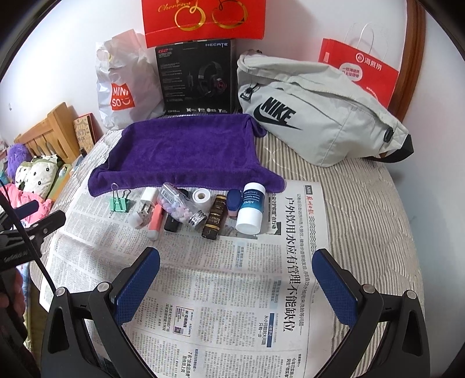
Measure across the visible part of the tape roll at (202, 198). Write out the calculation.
Real size ≈ 3.4 cm
Opposite edges: (193, 193), (212, 204)
Apparent size = sqrt((212 - 193)^2 + (204 - 193)^2) = 22 px
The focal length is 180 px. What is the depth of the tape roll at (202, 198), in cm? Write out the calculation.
Depth = focal length * real size / apparent size = 180 * 3.4 / 22 = 27.8 cm
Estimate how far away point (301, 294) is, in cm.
19.9
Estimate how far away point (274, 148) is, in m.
0.388
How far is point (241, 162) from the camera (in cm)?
34.6
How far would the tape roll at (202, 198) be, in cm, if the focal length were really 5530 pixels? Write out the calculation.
Depth = focal length * real size / apparent size = 5530 * 3.4 / 22 = 854.6 cm
